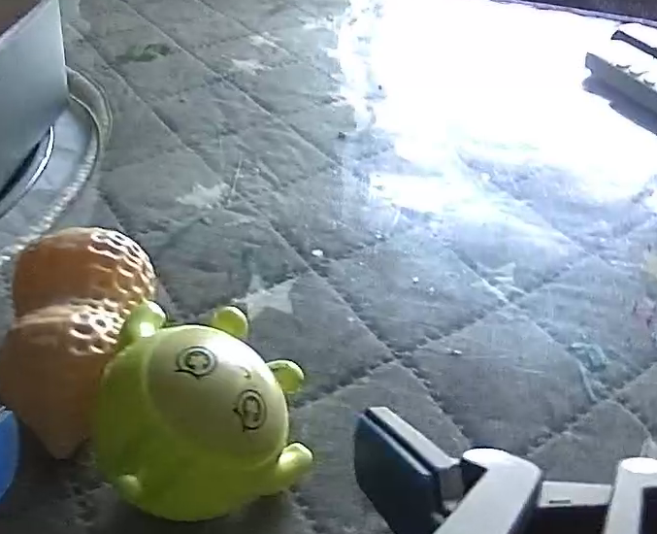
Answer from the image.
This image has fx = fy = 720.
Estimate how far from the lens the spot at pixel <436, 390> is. 22.5 centimeters
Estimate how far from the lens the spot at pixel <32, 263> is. 20.3 centimeters
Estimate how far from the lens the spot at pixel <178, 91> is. 38.6 centimeters
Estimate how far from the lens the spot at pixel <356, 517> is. 18.7 centimeters
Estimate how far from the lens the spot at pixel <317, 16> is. 49.0 centimeters
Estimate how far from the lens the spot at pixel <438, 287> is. 26.3 centimeters
